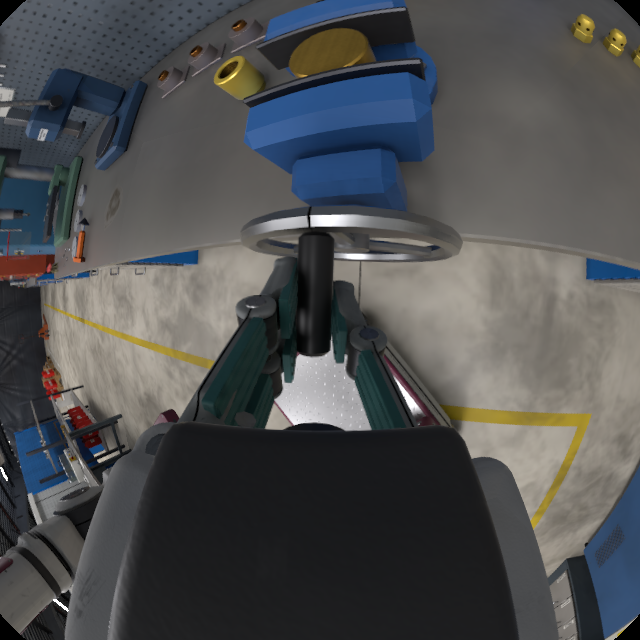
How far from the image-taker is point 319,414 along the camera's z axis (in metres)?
1.035

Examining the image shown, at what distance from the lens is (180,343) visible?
1726mm

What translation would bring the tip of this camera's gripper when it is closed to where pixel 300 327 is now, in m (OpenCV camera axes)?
(-0.006, 0.008, -0.008)

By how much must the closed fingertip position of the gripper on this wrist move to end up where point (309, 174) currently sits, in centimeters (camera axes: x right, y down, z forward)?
(-0.4, -9.4, 2.7)

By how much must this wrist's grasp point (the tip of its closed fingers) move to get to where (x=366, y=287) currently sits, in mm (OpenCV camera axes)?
(208, -139, 1007)

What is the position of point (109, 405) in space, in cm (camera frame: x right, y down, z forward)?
(-298.8, 121.4, 273.7)

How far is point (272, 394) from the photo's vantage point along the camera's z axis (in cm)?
10.3

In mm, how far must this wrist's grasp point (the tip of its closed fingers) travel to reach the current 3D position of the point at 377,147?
114

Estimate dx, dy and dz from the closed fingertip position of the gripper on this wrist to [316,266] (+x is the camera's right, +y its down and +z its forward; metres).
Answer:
(0.001, -0.020, -0.014)

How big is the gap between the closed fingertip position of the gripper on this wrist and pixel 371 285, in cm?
103.3

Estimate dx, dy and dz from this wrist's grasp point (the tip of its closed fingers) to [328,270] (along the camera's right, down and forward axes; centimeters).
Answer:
(0.7, -1.8, -1.2)

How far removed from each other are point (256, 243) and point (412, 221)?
0.341 feet

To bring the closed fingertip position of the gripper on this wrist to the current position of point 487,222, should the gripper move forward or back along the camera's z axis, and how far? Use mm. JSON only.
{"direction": "forward", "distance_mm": 81}

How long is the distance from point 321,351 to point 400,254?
0.152 meters

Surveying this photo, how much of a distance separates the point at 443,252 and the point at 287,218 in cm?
11.7

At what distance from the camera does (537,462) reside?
851 mm

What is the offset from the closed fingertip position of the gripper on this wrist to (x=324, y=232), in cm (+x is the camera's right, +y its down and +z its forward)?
(0.5, -3.7, -1.3)

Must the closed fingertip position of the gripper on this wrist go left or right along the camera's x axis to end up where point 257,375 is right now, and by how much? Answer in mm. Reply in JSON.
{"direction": "left", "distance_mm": 17}

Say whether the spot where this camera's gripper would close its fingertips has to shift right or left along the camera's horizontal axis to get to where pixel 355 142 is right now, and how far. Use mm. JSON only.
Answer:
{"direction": "right", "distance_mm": 26}

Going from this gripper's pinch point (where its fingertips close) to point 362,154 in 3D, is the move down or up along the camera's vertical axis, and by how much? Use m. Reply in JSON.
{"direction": "up", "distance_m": 0.101}
